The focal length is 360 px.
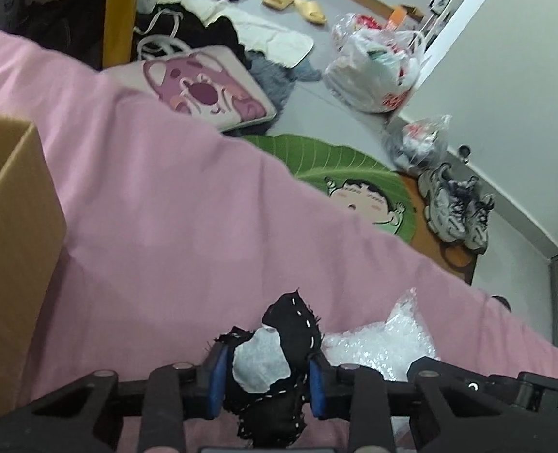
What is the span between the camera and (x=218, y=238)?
214 mm

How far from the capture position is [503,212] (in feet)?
3.897

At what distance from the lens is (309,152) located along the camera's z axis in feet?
3.182

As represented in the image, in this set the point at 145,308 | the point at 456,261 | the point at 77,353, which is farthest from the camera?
the point at 456,261

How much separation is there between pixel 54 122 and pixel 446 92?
1.108 metres

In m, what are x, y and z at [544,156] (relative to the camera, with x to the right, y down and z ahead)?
(0.904, -0.267, 0.974)

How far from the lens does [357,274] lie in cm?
23.3

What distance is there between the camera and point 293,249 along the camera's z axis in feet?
0.739

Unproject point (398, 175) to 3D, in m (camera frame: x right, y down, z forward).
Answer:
(0.364, -0.160, 1.059)

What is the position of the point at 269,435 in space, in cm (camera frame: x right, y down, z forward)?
(-0.3, 7.2, 11.0)

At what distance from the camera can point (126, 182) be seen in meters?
0.213

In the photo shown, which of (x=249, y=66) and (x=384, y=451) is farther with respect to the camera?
(x=249, y=66)

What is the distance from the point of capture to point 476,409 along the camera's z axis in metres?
0.074

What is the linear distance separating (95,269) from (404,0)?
228.5cm

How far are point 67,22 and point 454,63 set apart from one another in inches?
43.82

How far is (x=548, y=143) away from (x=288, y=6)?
1.252 meters

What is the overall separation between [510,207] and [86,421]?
4.716 ft

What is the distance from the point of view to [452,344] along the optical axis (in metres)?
0.233

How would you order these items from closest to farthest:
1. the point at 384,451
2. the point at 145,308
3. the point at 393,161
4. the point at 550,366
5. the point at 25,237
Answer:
the point at 384,451, the point at 25,237, the point at 145,308, the point at 550,366, the point at 393,161

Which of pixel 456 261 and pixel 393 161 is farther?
pixel 393 161

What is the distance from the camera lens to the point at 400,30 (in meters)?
1.313

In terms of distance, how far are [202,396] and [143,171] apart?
166 millimetres

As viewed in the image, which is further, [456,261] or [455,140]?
[455,140]
